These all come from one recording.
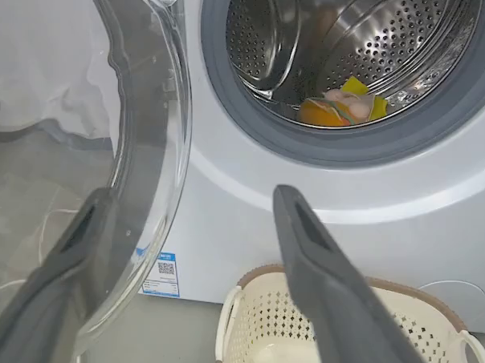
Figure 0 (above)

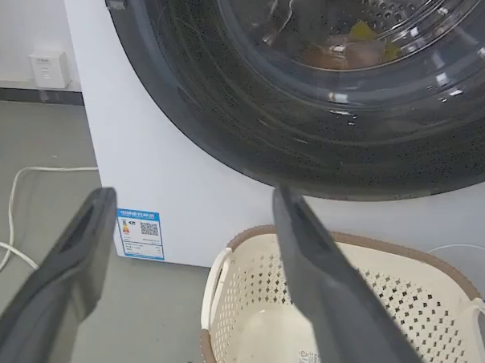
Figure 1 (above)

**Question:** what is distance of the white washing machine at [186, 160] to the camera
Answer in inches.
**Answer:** 20.0 inches

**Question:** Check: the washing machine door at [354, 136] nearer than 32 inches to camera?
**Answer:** Yep

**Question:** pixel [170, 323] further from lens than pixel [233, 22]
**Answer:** Yep

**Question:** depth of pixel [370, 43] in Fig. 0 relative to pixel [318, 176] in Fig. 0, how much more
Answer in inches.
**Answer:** 9.5 inches

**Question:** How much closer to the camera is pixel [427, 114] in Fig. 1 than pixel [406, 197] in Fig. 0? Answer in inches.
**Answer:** 5.0 inches

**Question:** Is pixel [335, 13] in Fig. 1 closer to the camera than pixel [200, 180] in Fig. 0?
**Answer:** Yep

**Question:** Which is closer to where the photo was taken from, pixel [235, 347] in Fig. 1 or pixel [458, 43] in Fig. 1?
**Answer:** Pixel [458, 43] in Fig. 1

